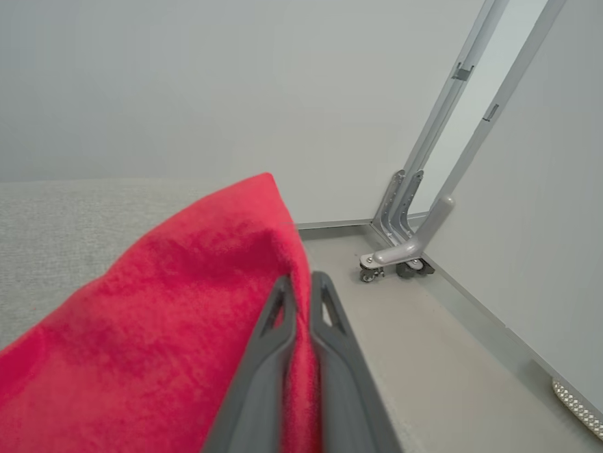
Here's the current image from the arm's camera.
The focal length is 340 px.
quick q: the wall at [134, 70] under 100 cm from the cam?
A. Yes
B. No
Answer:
A. Yes
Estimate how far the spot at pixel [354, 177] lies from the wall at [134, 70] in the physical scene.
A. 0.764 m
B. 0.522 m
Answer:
B. 0.522 m
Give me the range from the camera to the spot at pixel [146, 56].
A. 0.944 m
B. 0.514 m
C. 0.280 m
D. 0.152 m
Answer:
B. 0.514 m
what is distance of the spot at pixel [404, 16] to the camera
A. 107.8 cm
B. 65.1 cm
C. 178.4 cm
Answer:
B. 65.1 cm
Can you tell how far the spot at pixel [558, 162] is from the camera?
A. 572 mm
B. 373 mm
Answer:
A. 572 mm
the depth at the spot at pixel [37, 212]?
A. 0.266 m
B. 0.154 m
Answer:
A. 0.266 m
